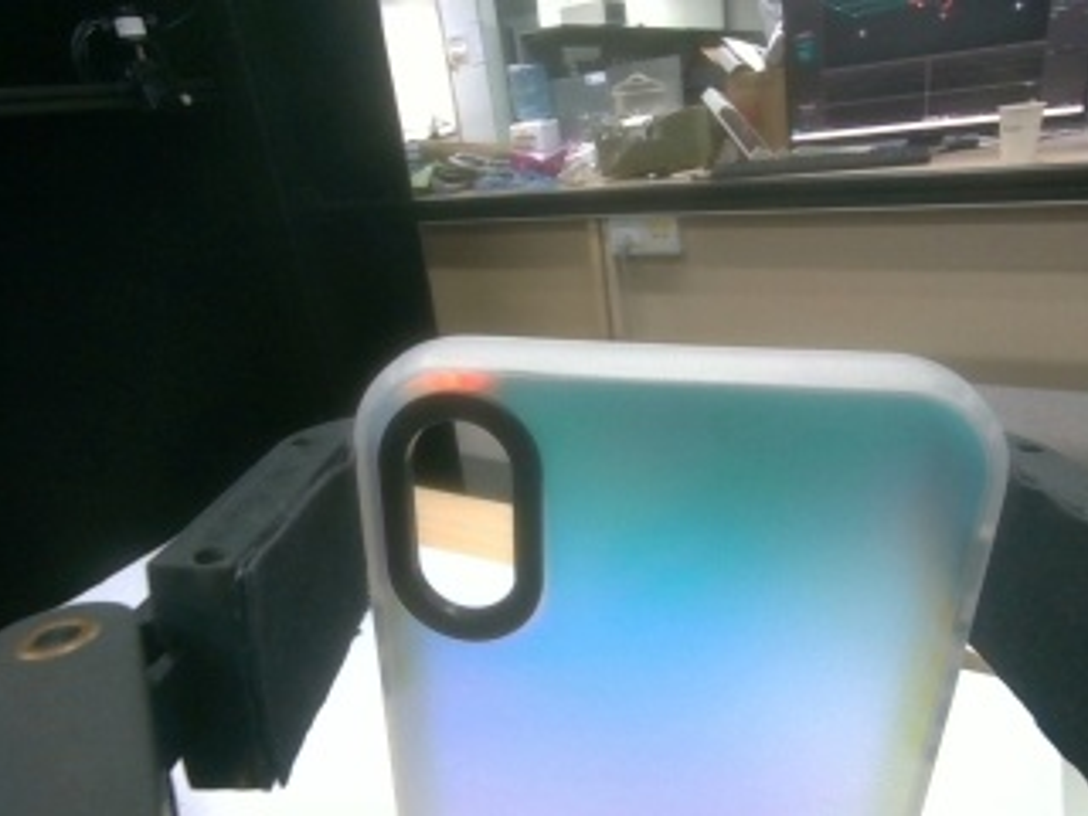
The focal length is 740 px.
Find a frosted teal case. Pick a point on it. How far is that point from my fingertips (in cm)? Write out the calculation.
Where the fingertips would meet: at (643, 452), depth ≈ 11.2 cm
Frosted teal case: at (712, 668), depth ≈ 8.4 cm
Forward = object depth − fingertip depth = 8.4 − 11.2 = -2.8 cm
Right of the fingertips ≈ 0.6 cm
Down from the fingertips ≈ 2.3 cm
Distance = √(forward² + right² + down²) = √((-2.8)² + 0.6² + 2.3²) = 3.7 cm
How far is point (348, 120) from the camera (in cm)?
136.3
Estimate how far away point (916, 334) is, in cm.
151.1
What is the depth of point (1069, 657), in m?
0.081
